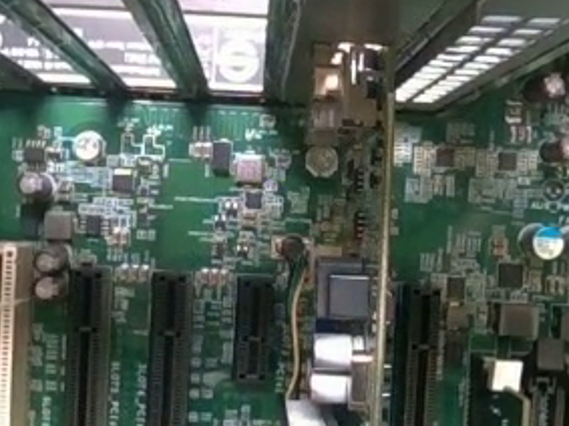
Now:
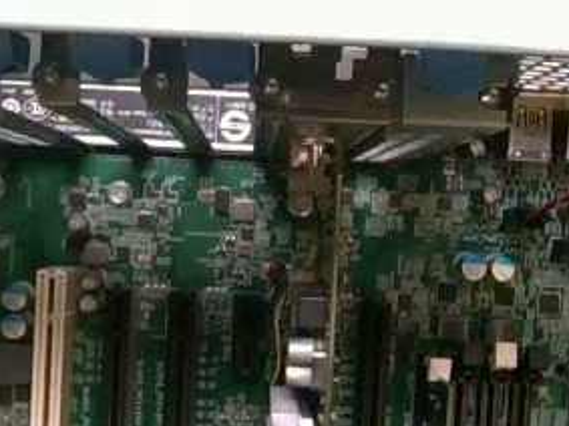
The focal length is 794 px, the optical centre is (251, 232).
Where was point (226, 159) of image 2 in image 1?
[226, 103]
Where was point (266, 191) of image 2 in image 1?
[278, 145]
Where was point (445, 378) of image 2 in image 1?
[513, 386]
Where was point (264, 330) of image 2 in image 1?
[276, 323]
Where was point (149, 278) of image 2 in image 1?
[128, 256]
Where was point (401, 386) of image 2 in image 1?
[450, 396]
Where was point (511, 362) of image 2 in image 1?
out of view
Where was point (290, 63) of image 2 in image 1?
out of view
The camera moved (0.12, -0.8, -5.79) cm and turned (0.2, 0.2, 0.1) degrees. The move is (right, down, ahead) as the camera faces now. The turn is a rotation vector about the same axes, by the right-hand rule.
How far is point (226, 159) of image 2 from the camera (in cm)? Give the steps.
Same point in image 1: (226, 103)
Lens distortion: small
Corrected for the turn = (226, 103) rotated by (-0.2, -0.2, -0.1) degrees = (223, 106)
Shift in y = 106 - 159 = -53 px
Pixels from centre = 106 - 232 = -126 px
Depth = (focal length × move down - pixels from centre × move ahead) / shift = (794 × (-0.8) - (-126) × (-5.79)) / (-53) = (-635.2 - 729.54) / (-53) = -1364.74 / (-53) = 25.7 cm
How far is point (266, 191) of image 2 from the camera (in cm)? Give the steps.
Same point in image 1: (278, 145)
Lens distortion: small
Corrected for the turn = (278, 145) rotated by (-0.2, -0.2, -0.1) degrees = (275, 148)
Shift in y = 148 - 191 = -43 px
Pixels from centre = 148 - 232 = -84 px
Depth = (focal length × move down - pixels from centre × move ahead) / shift = (794 × (-0.8) - (-84) × (-5.79)) / (-43) = (-635.2 - 486.36) / (-43) = -1121.56 / (-43) = 26.1 cm
